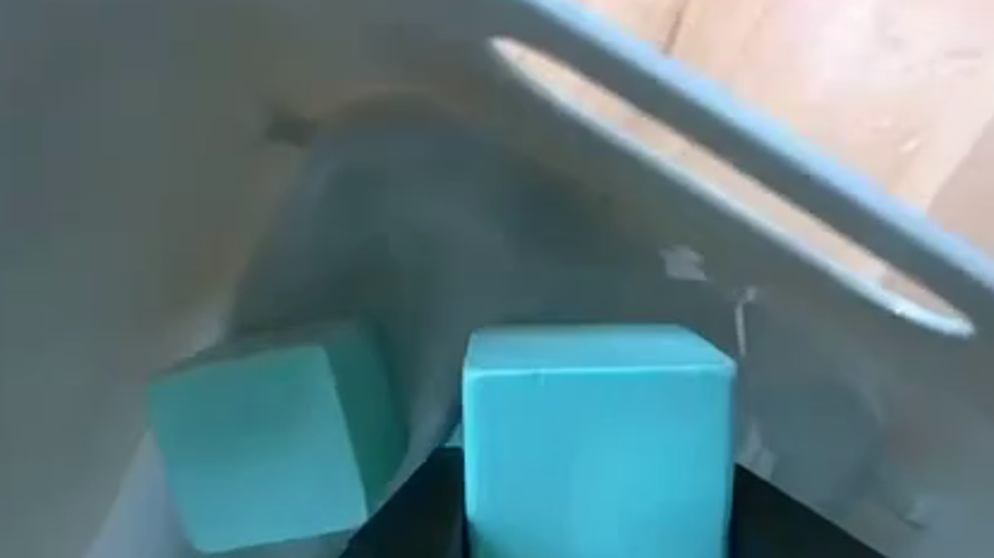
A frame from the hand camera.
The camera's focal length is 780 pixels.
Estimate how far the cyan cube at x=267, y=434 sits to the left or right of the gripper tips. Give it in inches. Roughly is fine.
2 inches left or so.
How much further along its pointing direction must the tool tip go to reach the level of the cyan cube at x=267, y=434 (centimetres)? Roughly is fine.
About 1 centimetre along the axis.
